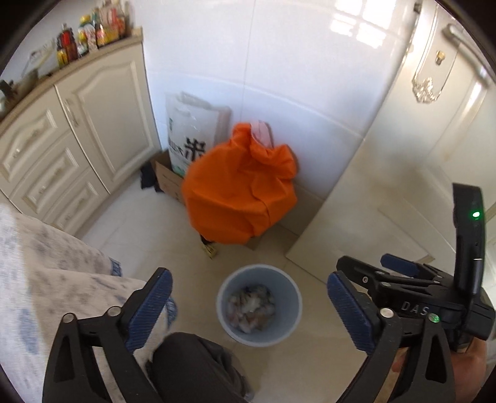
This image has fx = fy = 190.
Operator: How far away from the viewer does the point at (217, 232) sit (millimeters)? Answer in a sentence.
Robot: The point at (217, 232) sits about 528 mm away.
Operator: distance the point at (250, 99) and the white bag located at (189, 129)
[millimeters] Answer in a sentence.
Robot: I get 214 mm.
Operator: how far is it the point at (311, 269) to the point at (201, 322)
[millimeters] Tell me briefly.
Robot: Around 480 mm.
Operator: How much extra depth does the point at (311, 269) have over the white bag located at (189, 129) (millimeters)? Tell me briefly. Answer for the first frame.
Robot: By about 149 mm.
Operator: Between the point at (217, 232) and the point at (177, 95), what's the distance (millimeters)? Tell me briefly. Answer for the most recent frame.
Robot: Looks like 543 mm.
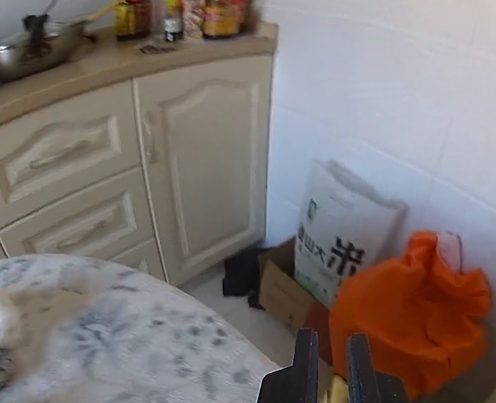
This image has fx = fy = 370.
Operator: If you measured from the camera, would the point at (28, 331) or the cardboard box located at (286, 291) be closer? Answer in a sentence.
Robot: The point at (28, 331) is closest.
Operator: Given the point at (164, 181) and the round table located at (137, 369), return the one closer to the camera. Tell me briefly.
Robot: the round table located at (137, 369)
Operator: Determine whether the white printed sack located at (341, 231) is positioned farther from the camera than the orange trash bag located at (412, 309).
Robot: Yep
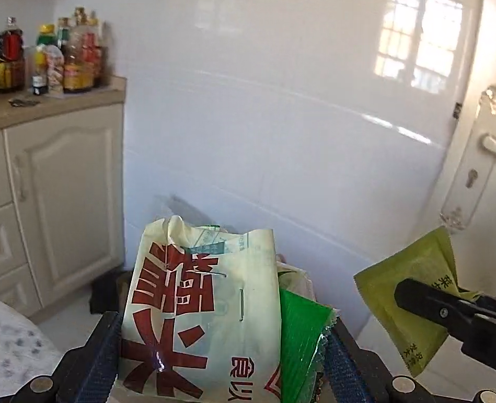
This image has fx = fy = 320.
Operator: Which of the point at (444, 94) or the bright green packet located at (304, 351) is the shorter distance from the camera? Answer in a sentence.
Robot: The bright green packet located at (304, 351) is in front.
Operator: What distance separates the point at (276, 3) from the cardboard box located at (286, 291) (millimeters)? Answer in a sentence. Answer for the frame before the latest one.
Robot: I'd say 819 mm.
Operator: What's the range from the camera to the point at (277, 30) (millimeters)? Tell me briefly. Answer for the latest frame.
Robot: Close to 665 mm.
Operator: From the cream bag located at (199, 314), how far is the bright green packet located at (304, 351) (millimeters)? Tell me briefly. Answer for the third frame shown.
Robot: approx 40 mm
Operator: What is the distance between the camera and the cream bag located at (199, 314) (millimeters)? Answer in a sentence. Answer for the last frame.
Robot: The cream bag located at (199, 314) sits about 113 mm away.
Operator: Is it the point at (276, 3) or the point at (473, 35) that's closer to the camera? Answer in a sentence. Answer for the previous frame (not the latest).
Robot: It's the point at (473, 35).
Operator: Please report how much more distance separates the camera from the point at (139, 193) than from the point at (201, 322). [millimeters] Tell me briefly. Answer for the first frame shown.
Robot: Roughly 277 mm farther from the camera.
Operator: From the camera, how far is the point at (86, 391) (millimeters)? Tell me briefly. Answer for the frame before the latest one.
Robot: Roughly 254 mm.
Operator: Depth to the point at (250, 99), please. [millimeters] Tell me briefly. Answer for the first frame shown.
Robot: Somewhere near 482 mm.
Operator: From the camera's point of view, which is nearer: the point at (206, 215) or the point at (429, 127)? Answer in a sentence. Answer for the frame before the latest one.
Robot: That would be the point at (429, 127).
